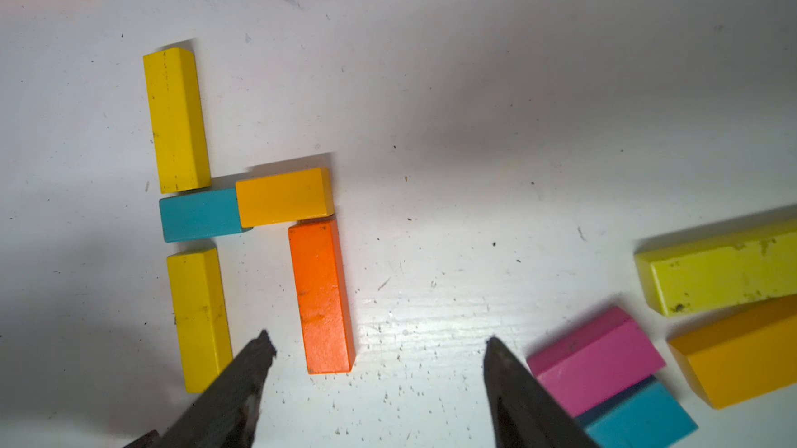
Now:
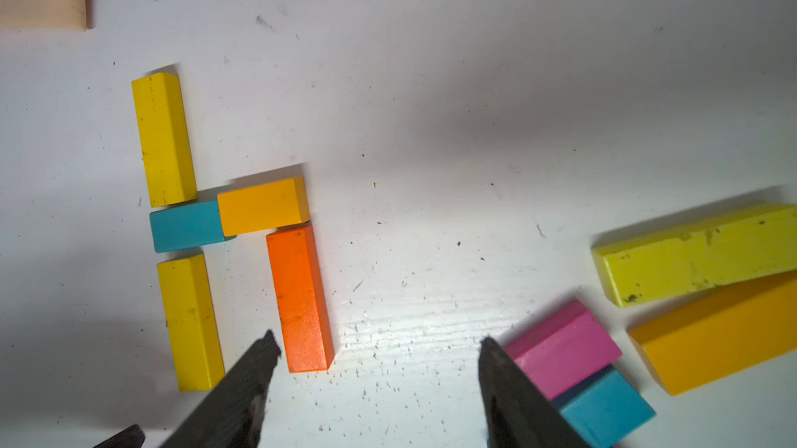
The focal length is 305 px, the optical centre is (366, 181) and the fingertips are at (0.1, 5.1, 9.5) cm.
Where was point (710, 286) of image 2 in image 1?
[762, 298]
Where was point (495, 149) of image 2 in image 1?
[537, 146]
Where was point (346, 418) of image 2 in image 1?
[365, 422]
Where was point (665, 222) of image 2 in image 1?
[717, 229]
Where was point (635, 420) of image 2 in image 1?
[676, 433]
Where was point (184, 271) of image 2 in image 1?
[197, 267]
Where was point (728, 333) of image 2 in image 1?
[780, 347]
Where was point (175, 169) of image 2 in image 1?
[188, 153]
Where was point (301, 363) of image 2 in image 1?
[322, 364]
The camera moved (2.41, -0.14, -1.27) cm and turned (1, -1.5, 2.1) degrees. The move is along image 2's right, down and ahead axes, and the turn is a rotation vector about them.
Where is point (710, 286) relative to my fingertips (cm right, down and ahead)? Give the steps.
In image 1: (762, 298)
Lens distortion: small
With the camera's turn undone = (762, 298) rotated by (-1, 1.5, -2.1) degrees = (791, 293)
Disparity in x = 791 - 710 = 81 px
Pixels from centre = 791 - 366 = 425 px
Depth = (focal length · move right - pixels from centre · move ahead) / disparity = (305 · 2.41 - 425 · (-1.27)) / 81 = (735.05 - (-539.75)) / 81 = 1274.8 / 81 = 15.7 cm
Right of the camera ≈ 17.8 cm
Down from the camera ≈ 5.1 cm
Offset = (right, down, depth) - fingertips = (17.8, 5.1, 15.7) - (0.1, 5.1, 9.5) = (17.7, 0.0, 6.2) cm
Is that point where the fingertips would close? no
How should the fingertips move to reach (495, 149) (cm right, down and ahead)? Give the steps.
In image 1: (537, 146)
Lens distortion: small
With the camera's turn undone = (537, 146) rotated by (-1, 1.5, -2.1) degrees = (546, 144)
Disparity in x = 546 - 495 = 51 px
Pixels from centre = 546 - 366 = 180 px
Depth = (focal length · move right - pixels from centre · move ahead) / disparity = (305 · 2.41 - 180 · (-1.27)) / 51 = (735.05 - (-228.6)) / 51 = 963.65 / 51 = 18.9 cm
Right of the camera = (x - centre x) · depth / focal length = (495 - 366) · 18.9 / 305 = 8.0 cm
Down from the camera = (y - centre y) · depth / focal length = (149 - 181) · 18.9 / 305 = -2.0 cm
Offset = (right, down, depth) - fingertips = (8.0, -2.0, 18.9) - (0.1, 5.1, 9.5) = (7.9, -7.1, 9.4) cm
Is that point where the fingertips would close? no
